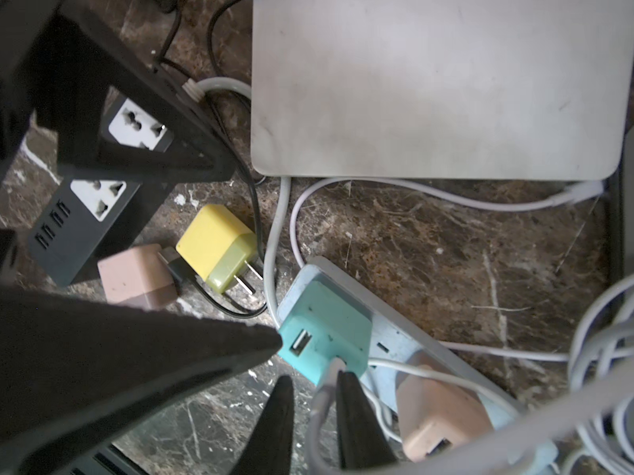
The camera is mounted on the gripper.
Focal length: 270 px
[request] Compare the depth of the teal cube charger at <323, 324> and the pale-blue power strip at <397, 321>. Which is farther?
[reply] the pale-blue power strip
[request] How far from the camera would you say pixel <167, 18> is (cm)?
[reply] 19.5 cm
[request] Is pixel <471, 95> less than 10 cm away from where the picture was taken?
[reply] no
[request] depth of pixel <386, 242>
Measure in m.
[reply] 0.184 m
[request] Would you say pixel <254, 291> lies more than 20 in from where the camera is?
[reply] no
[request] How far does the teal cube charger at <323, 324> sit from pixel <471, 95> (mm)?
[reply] 146 mm
